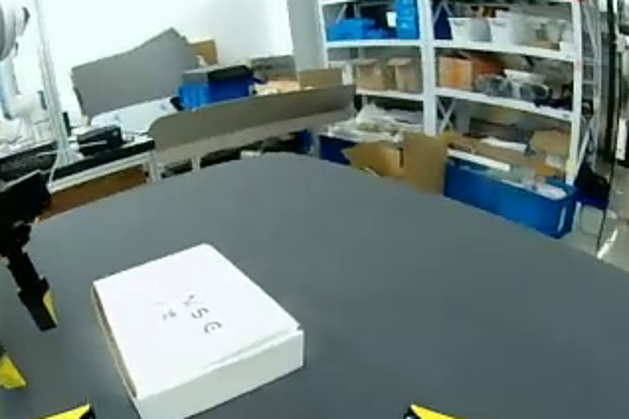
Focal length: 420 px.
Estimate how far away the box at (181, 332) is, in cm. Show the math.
Real size: about 13.8 cm
Endpoints: (116, 360), (269, 296)
Apparent size = sqrt((269 - 116)^2 + (360 - 296)^2) = 166 px
Depth = focal length * real size / apparent size = 420 * 13.8 / 166 = 34.9 cm
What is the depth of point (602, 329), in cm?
30.7
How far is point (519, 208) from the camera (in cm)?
200.1
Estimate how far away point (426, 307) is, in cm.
38.7
